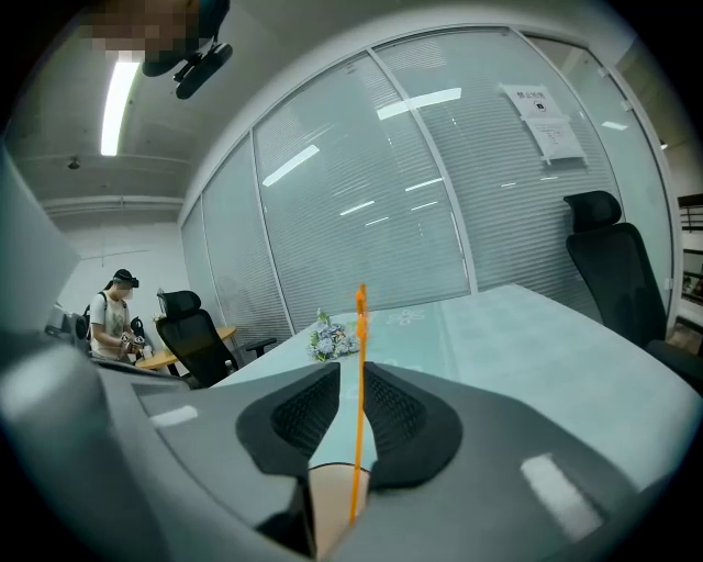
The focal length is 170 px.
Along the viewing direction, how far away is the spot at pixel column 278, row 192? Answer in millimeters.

Close to 977 mm.

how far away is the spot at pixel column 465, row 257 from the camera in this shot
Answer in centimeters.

62.9 cm or so.

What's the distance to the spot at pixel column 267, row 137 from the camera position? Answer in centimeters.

I'd say 95.2 cm.

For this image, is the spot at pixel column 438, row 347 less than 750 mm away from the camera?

Yes.

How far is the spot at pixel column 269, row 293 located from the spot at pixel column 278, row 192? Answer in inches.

About 28.4 in.

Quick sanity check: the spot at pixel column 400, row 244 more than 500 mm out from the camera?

Yes.

